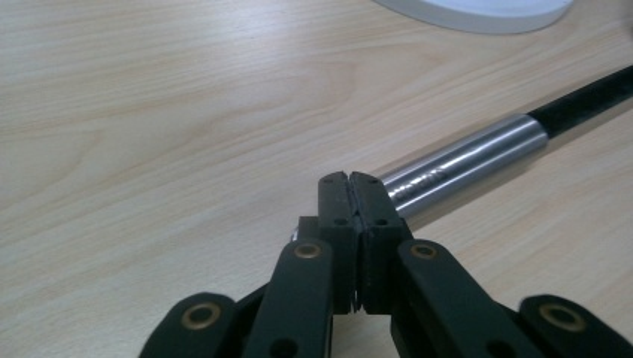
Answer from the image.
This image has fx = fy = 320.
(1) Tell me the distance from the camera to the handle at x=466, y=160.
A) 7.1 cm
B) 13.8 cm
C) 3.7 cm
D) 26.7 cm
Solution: B
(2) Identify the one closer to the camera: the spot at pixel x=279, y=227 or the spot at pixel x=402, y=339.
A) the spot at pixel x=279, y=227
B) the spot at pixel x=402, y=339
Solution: B
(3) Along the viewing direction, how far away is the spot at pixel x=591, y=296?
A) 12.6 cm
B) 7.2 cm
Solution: A
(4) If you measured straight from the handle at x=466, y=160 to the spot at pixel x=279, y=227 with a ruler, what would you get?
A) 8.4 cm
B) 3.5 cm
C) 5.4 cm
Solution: A
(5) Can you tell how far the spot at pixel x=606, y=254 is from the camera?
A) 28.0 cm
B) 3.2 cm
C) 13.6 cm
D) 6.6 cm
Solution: C
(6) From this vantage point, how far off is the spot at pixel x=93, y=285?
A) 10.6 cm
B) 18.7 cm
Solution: A
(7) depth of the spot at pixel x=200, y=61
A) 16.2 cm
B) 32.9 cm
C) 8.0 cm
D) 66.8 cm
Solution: A
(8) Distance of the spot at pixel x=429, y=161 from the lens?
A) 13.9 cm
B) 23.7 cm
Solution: A
